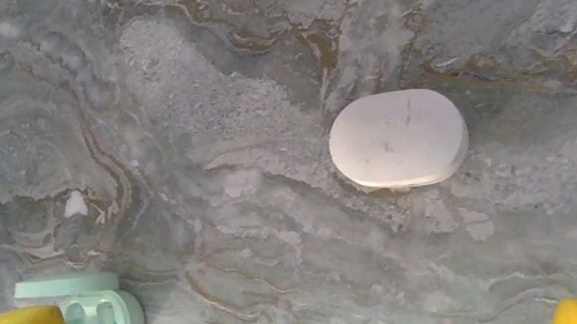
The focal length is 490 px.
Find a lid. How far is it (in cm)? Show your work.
Pixel: (54, 285)
Opposite edges: (15, 289), (118, 281)
Apparent size = √((118 − 15)² + (289 − 281)²) = 103 px
True size ≈ 5.4 cm
Depth = focal length × true size ÷ apparent size = 490 × 5.4 ÷ 103 = 25.7 cm
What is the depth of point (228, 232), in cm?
26.9
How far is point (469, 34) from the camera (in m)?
0.23
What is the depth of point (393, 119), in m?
0.21
